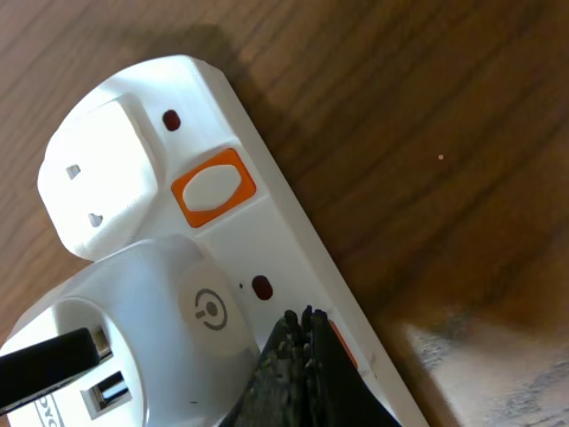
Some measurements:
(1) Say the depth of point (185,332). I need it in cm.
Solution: 8 cm
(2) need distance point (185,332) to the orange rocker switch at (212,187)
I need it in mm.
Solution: 46 mm
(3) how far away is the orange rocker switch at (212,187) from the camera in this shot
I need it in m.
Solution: 0.11 m
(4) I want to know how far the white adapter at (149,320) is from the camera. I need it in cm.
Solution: 8 cm
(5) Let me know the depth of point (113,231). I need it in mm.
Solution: 121 mm
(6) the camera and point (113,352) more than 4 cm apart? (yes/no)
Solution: Yes
